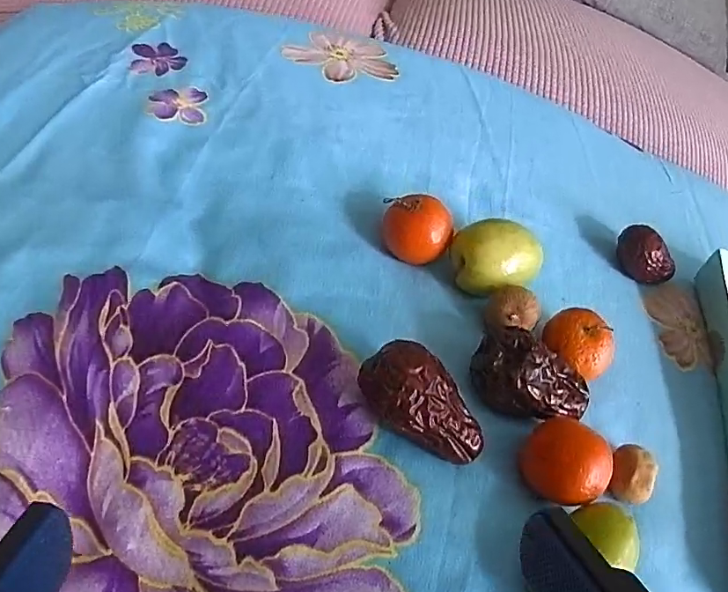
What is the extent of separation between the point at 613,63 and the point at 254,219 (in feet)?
1.60

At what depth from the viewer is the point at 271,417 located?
199 millimetres

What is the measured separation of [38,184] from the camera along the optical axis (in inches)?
9.46

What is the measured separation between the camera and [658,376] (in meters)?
0.27

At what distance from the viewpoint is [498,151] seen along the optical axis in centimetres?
35.4

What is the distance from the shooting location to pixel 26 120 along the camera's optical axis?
0.27m

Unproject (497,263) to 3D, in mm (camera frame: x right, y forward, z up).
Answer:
(64, 253, 16)

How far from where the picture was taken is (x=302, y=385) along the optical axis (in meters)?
0.21

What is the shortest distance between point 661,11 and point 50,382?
895 millimetres

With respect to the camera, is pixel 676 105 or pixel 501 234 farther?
pixel 676 105

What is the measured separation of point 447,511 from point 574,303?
0.15 metres

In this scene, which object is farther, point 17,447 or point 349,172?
point 349,172

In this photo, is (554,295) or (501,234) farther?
(554,295)

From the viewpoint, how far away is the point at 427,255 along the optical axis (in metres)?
0.27

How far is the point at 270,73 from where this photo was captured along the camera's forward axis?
0.35 m

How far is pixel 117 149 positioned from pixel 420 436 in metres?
0.22

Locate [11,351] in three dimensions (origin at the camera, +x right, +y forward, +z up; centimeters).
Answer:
(-14.0, 18.2, -2.0)
